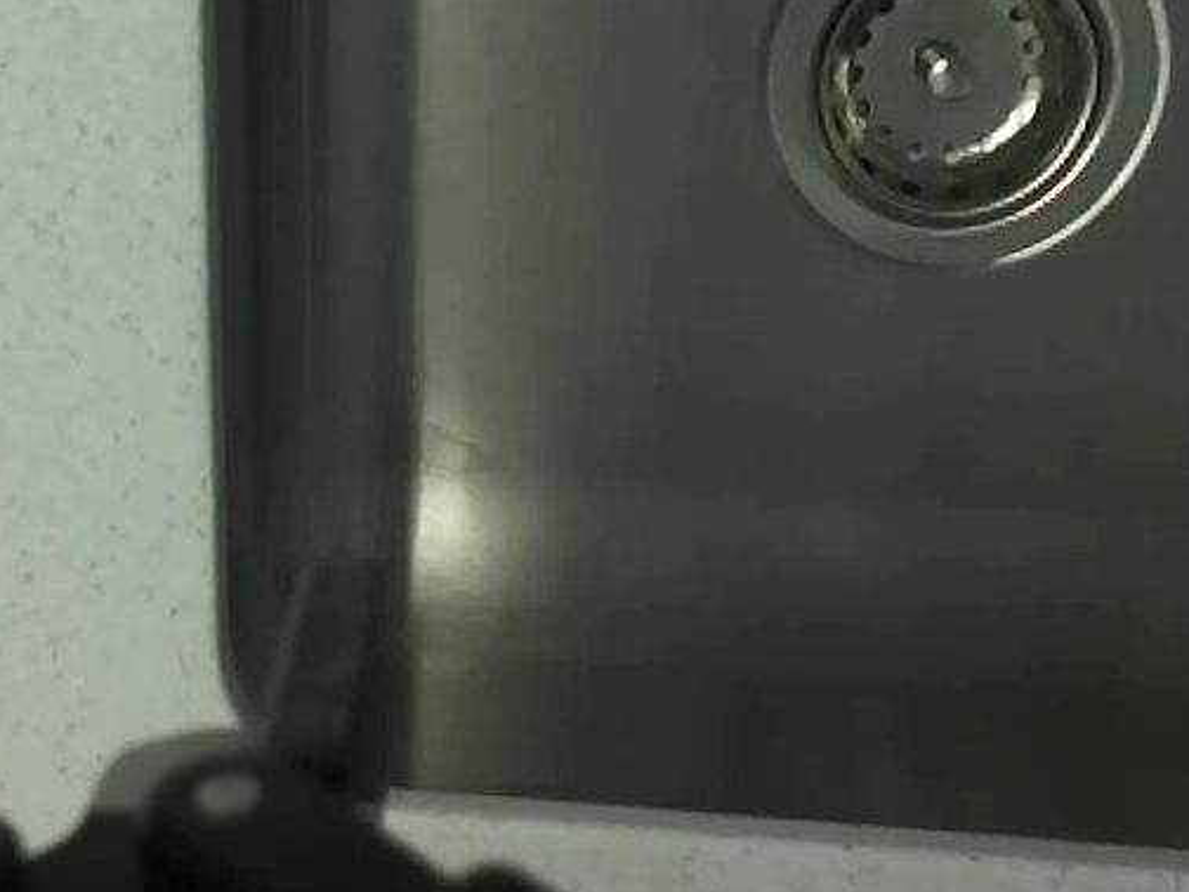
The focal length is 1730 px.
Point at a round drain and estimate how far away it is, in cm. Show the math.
Pixel: (968, 22)
Opposite edges: (767, 76), (1164, 76)
Size in pixels = 1164 - 767 = 397 px
Physical size ≈ 11.8 cm
Depth = focal length × physical size / size in pixels = 1730 × 11.8 / 397 = 51.4 cm
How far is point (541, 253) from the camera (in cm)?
54.5
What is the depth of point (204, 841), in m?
0.111
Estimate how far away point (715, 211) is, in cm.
53.9
